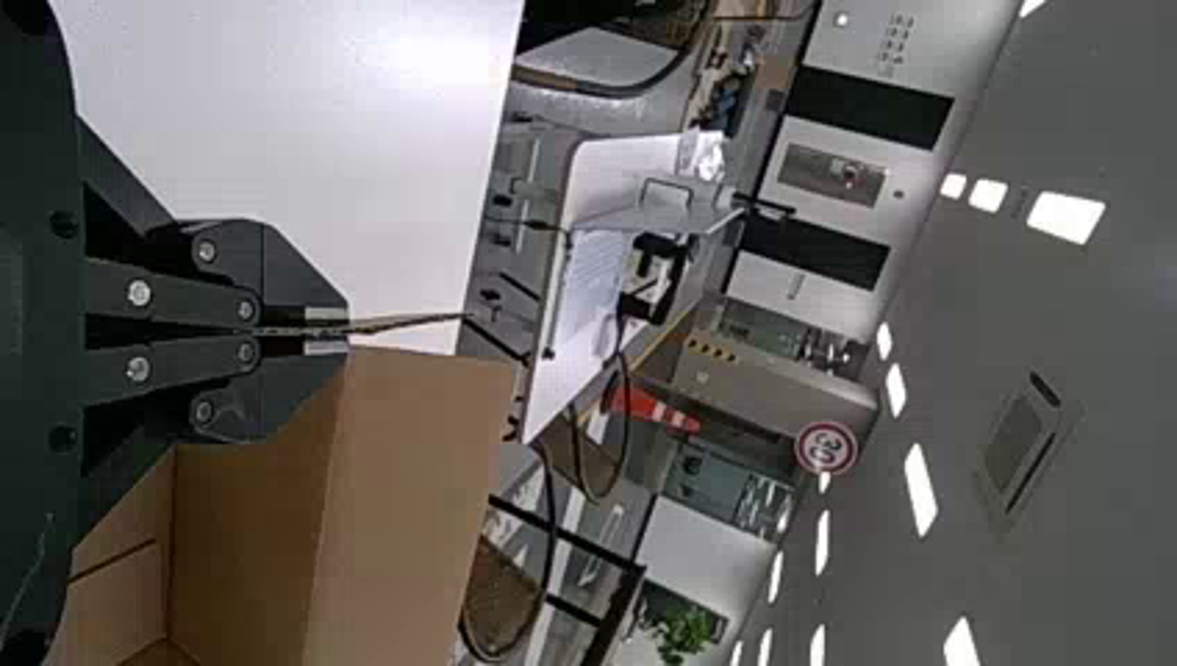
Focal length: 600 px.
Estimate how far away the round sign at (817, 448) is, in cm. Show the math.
True span ≈ 45.6 cm
Endpoints: (795, 448), (856, 448)
Apparent span = 856 - 795 = 61 px
Depth = focal length × true span / apparent span = 600 × 45.6 / 61 = 448.5 cm
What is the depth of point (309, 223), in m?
0.357
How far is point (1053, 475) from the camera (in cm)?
322.1
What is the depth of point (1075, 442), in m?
3.125
